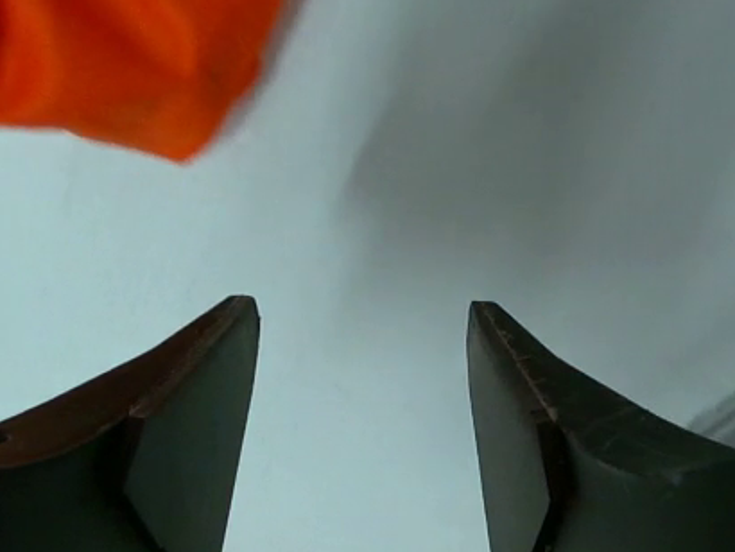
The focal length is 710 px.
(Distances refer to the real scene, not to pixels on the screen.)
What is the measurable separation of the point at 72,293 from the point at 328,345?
0.285 feet

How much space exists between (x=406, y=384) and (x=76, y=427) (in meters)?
0.18

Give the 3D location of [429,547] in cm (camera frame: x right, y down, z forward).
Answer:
(2.9, 12.8, 33.8)

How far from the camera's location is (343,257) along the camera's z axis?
0.693 ft

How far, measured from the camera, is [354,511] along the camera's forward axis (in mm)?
322

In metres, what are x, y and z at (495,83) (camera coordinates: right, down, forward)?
(0.031, -0.046, 0.165)

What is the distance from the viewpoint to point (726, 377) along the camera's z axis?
23.1cm

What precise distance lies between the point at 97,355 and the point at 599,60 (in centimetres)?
19.9

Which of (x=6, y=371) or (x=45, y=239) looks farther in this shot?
(x=6, y=371)

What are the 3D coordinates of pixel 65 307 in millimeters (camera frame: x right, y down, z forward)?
(-103, 10, 242)

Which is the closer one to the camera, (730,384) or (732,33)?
(732,33)

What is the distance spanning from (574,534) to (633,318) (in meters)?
0.16

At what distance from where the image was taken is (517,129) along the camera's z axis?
0.17 meters

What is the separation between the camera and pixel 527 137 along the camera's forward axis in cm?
17.5

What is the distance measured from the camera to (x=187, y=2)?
148 mm

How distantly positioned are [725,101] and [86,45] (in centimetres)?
14.3

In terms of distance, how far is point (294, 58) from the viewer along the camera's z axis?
0.17 metres

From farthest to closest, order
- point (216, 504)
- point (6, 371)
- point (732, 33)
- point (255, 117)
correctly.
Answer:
point (6, 371)
point (255, 117)
point (732, 33)
point (216, 504)

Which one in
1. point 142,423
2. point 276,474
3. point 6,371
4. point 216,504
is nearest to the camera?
point 142,423

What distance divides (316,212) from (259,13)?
6.3 cm

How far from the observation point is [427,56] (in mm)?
163

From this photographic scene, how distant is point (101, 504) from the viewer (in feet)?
0.24

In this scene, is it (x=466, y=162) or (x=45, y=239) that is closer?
(x=466, y=162)
